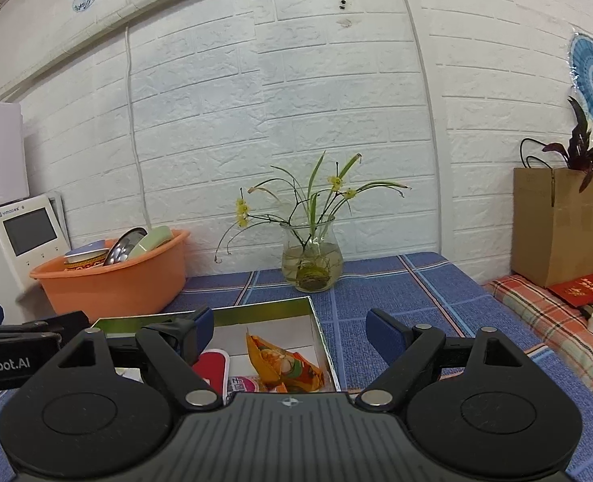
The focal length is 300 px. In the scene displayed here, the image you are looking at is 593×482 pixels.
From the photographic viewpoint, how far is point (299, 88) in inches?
21.95

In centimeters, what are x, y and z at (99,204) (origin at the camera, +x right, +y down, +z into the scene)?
(-50.8, -9.2, 64.7)

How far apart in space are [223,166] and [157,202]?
0.183m

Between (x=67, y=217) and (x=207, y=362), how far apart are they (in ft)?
2.377

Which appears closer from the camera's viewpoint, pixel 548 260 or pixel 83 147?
pixel 548 260

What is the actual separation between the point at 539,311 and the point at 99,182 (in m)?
1.029

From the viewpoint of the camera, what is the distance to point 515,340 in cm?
27.3

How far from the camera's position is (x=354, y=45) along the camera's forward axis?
1.720ft

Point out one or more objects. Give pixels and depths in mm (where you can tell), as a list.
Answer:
- red-and-white pack (212, 364): 244 mm
- brown paper bag (559, 225)
- box (266, 306): 332 mm
- orange packet (285, 364): 242 mm

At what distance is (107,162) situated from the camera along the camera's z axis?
617 mm

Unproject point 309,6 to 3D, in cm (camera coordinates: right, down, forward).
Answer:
(3.2, -50.9, 50.3)

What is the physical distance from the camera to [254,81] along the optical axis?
558mm

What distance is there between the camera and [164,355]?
0.071m

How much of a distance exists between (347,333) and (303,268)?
16.9 centimetres

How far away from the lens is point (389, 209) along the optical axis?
0.612 m

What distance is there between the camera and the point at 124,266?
15.35 inches

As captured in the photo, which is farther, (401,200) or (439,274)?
(401,200)

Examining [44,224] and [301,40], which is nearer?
[301,40]
